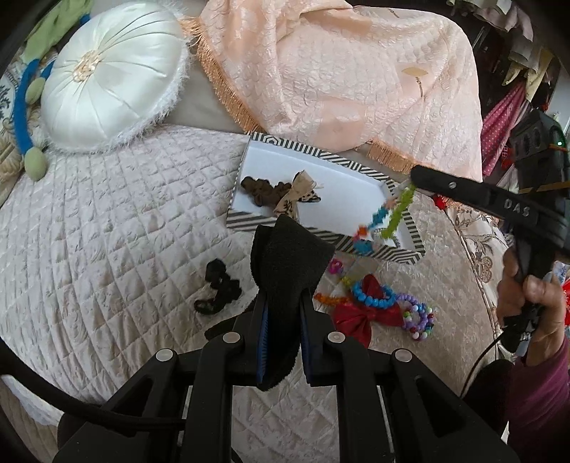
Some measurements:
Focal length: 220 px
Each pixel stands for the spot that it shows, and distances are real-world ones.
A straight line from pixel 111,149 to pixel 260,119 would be thirteen inches long.
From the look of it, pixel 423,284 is thirteen inches from the camera.
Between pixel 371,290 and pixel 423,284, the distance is six inches.
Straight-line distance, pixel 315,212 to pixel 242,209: five inches.
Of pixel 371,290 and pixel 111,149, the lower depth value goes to pixel 371,290.
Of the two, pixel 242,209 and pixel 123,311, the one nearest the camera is pixel 123,311.
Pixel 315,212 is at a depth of fourteen inches.
